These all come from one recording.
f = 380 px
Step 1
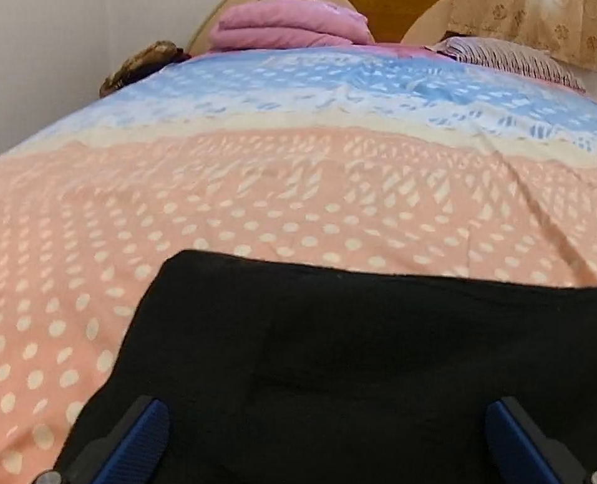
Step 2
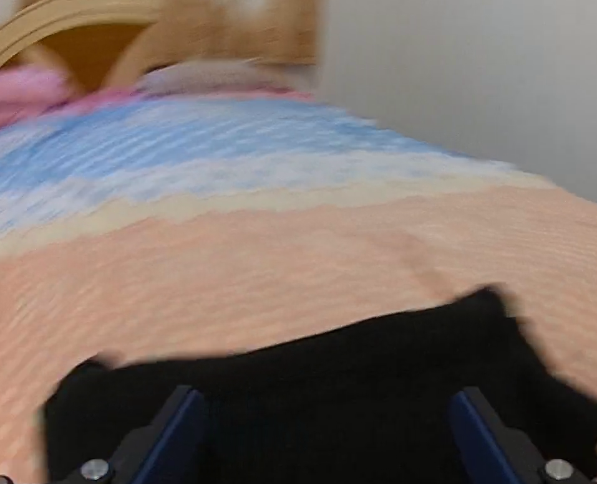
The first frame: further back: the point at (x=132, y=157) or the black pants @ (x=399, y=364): the point at (x=132, y=157)
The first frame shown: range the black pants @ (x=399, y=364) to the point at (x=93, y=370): 11.7 cm
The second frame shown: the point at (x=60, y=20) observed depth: 122.7 cm
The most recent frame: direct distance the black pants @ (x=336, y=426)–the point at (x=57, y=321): 23.3 cm
